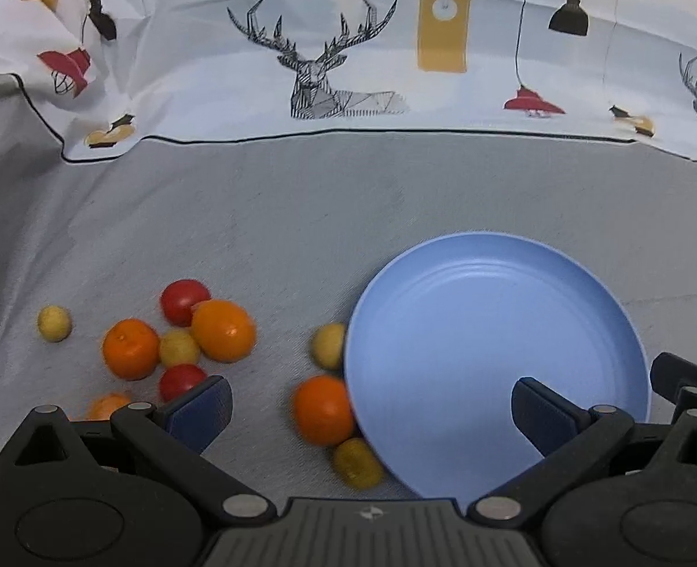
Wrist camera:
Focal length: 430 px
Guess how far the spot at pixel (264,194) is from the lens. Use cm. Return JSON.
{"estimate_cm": 34.8}

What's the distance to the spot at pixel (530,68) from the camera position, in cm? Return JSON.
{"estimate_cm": 46.6}

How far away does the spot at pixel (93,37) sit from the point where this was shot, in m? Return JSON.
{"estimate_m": 0.352}

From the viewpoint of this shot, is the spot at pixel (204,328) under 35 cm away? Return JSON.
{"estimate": true}

